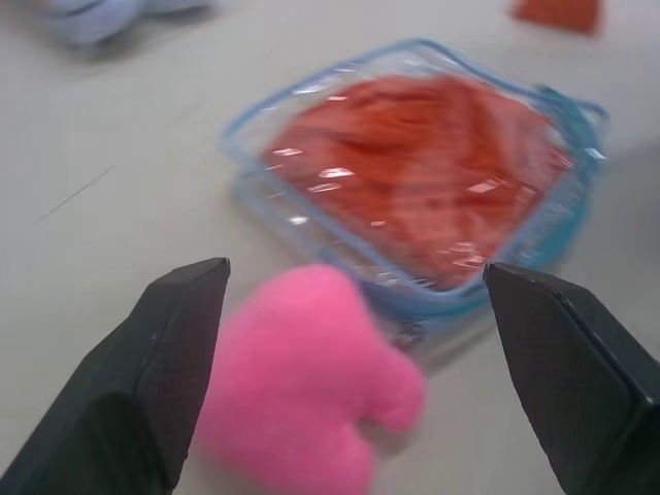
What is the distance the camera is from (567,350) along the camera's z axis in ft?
0.22

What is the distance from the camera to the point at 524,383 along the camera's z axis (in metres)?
0.08

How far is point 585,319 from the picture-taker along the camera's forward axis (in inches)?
2.62

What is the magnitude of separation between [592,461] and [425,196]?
168 millimetres

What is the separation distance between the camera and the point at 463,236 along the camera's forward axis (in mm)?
204

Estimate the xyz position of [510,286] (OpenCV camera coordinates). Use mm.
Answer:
(40, 8, 89)

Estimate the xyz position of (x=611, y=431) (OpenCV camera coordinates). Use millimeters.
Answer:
(42, 27, 60)

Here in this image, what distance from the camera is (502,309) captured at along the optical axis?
0.09 m

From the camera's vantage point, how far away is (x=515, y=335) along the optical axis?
0.282 feet

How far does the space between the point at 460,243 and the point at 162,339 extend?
167mm

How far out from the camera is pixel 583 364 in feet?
0.21

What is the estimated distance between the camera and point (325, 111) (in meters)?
0.27

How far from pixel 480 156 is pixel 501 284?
0.16 metres

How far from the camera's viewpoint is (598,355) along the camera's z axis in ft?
0.20

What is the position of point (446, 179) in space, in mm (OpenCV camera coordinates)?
(64, -38, 224)

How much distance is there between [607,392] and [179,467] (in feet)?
0.23

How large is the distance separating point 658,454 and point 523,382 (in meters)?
0.03
